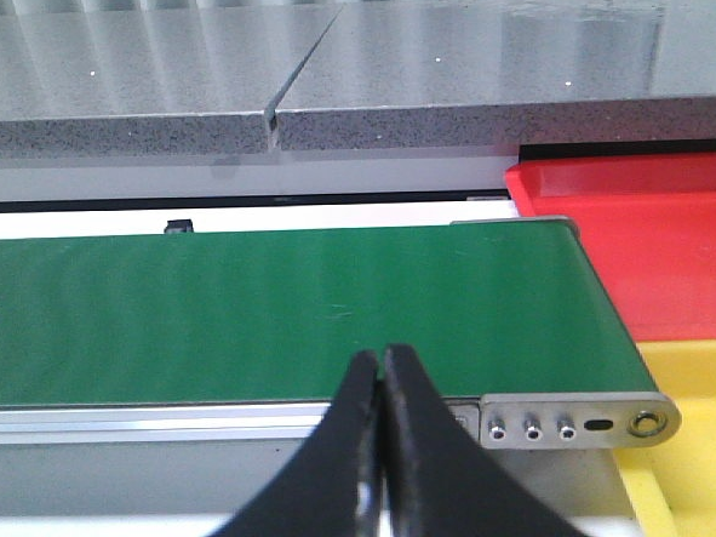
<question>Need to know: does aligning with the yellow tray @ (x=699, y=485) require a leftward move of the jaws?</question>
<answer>No</answer>
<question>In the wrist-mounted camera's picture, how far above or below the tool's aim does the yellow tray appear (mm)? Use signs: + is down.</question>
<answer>+143</answer>
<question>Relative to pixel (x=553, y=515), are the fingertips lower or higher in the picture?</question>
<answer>Higher</answer>
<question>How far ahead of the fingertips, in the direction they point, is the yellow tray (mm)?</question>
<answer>129</answer>
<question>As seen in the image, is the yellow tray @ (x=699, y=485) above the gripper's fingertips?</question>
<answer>No</answer>
